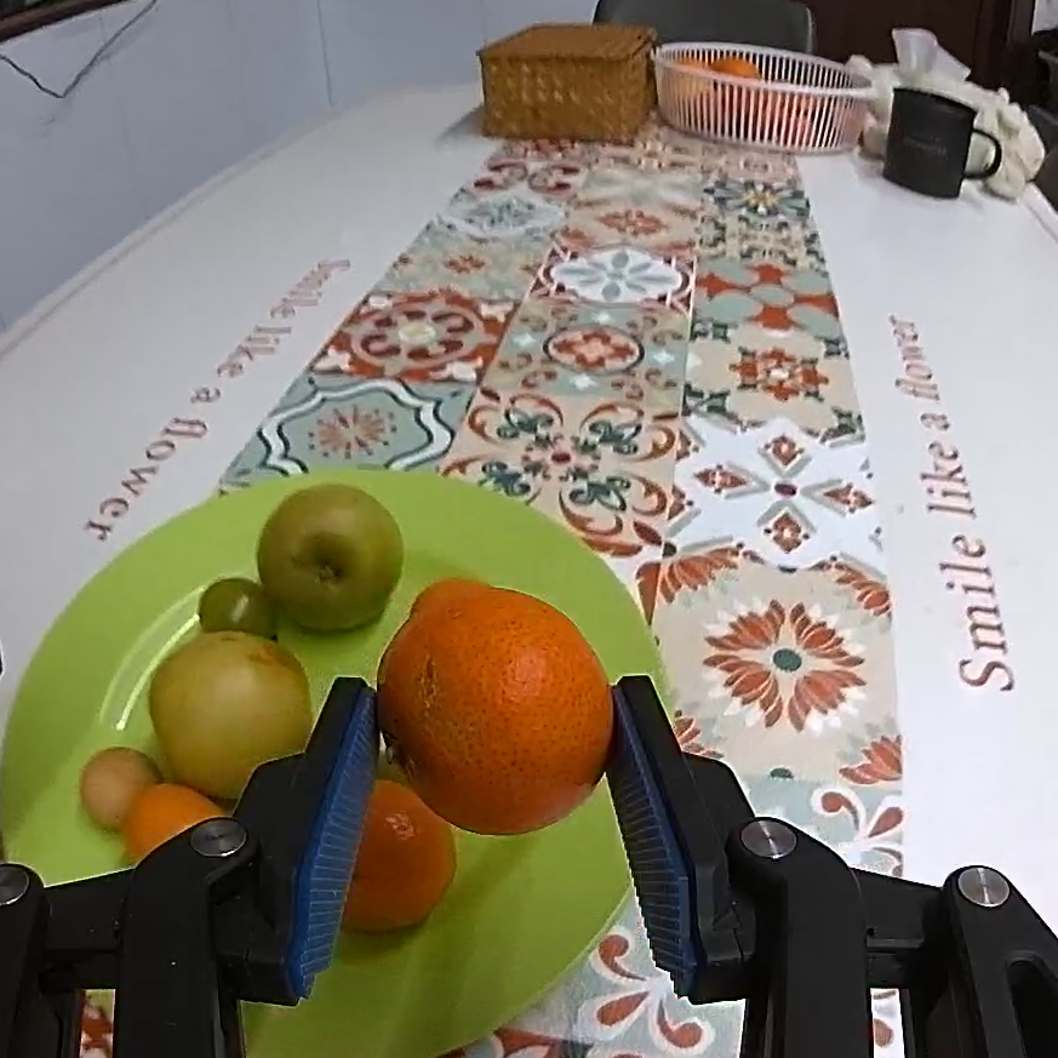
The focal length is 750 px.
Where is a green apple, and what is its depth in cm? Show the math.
Location: (329, 544)
Opposite edges: (296, 623), (362, 491)
Span in pixels = sqrt((362 - 296)^2 + (623 - 491)^2) = 148 px
True span: about 4.9 cm
Depth = focal length * true span / span in pixels = 750 * 4.9 / 148 = 24.8 cm
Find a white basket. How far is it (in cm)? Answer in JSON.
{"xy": [806, 102], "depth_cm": 62.7}
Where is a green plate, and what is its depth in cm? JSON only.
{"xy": [402, 999], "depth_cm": 15.5}
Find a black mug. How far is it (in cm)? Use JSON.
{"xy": [927, 150], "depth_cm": 55.7}
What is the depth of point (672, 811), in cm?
8.0
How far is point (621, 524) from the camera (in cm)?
29.5
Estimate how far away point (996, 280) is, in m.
0.46
